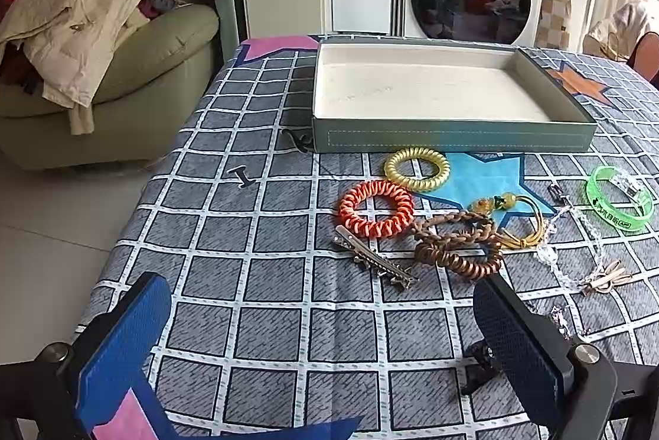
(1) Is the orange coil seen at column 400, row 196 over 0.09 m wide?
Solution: No.
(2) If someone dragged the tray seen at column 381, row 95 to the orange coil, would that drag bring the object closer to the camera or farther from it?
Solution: Closer.
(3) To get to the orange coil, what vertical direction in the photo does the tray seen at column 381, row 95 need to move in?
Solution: Down.
